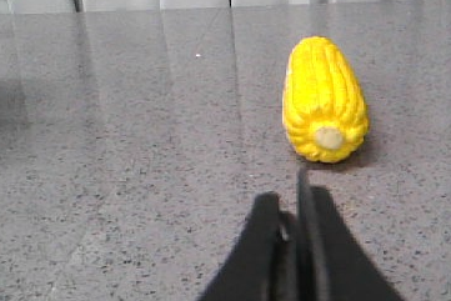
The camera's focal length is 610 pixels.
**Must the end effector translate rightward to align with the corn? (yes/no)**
yes

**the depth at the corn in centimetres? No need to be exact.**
36 cm

